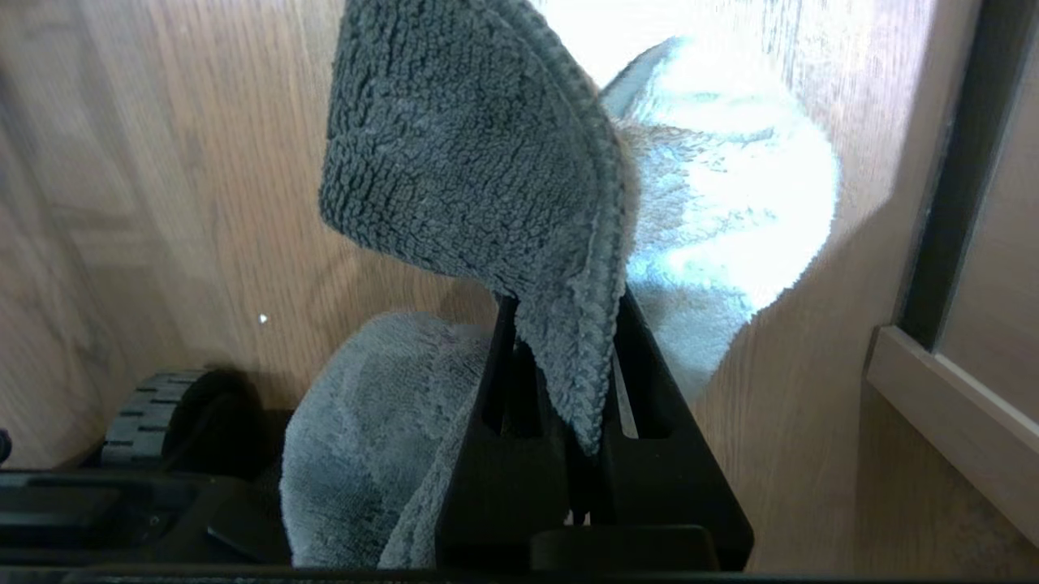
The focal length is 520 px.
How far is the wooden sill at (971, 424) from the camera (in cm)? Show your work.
Real span ≈ 6.7 cm
Edges: (942, 454), (999, 396)
Apparent span = √((999 − 942)² + (454 − 396)²) = 81 px
Distance = focal length × real span / apparent span = 520 × 6.7 / 81 = 43.0 cm
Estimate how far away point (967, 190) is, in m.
0.417
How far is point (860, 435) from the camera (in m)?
0.555
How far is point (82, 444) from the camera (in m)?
0.610
